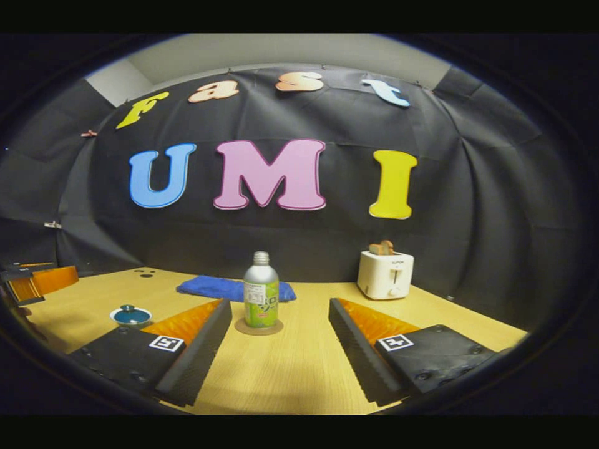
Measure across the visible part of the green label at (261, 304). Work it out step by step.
True span ≈ 6.3 cm
Endpoints: (244, 304), (277, 304)
Span in pixels = 277 - 244 = 33 px
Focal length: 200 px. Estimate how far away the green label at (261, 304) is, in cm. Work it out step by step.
Depth = focal length · true span / span in pixels = 200 · 6.3 / 33 = 38.2 cm
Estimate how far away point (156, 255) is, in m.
0.69
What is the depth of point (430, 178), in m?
0.57
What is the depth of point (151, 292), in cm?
47.9
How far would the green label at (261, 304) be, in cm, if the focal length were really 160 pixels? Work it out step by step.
Depth = focal length · true span / span in pixels = 160 · 6.3 / 33 = 30.5 cm
